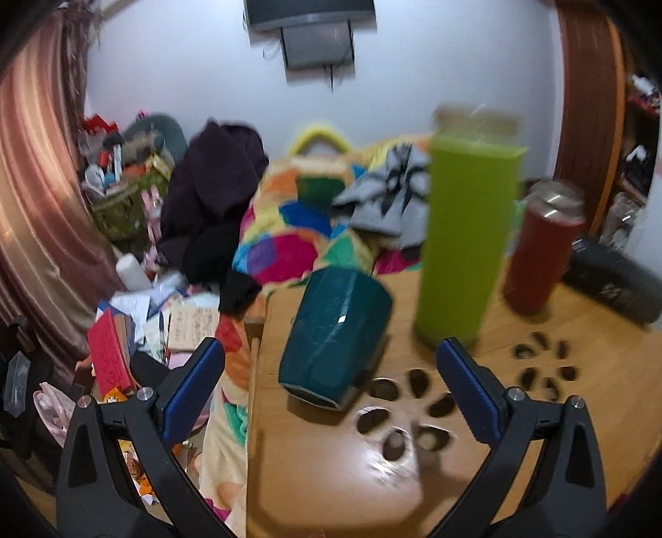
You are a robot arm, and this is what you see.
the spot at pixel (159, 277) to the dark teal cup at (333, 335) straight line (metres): 0.79
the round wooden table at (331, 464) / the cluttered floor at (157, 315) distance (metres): 0.57
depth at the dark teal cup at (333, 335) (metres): 0.15
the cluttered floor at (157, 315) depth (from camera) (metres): 0.51
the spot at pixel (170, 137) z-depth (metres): 1.20
